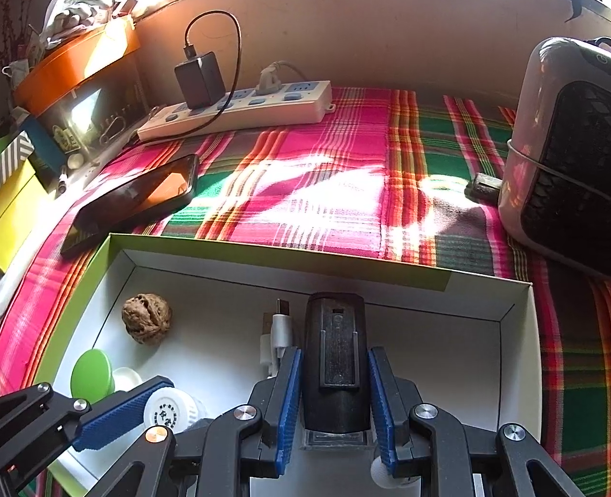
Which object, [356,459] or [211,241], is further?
[211,241]

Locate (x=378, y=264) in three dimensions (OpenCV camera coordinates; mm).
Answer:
(30, 6, 118)

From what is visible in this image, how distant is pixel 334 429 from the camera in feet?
0.296

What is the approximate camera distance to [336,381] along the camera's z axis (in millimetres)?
98

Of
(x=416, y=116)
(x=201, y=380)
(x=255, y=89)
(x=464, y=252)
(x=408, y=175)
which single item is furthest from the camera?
(x=255, y=89)

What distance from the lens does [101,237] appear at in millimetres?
222

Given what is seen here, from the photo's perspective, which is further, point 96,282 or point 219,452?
point 96,282

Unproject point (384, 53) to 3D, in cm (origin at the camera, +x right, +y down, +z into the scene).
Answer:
(10.0, -26.9, 33.1)

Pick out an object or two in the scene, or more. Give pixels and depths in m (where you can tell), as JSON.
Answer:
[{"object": "coiled white USB cable", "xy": [281, 332]}, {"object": "walnut", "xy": [147, 318], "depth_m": 0.133}, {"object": "small white-capped jar", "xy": [171, 407], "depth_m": 0.105}, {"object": "green round lid", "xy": [90, 375], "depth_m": 0.107}, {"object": "charger", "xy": [201, 81], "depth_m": 0.293}, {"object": "grey fan heater", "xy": [598, 161]}]

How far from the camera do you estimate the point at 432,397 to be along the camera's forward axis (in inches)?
4.23

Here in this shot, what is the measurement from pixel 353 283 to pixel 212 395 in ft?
0.285

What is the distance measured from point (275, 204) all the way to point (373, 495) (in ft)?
0.598

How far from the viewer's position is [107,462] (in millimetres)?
104

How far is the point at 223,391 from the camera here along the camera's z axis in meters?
0.125

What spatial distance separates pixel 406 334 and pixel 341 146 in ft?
0.577

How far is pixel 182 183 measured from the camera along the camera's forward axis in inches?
9.20

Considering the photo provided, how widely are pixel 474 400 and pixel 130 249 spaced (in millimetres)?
214

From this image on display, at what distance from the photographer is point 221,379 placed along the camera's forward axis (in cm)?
13.0
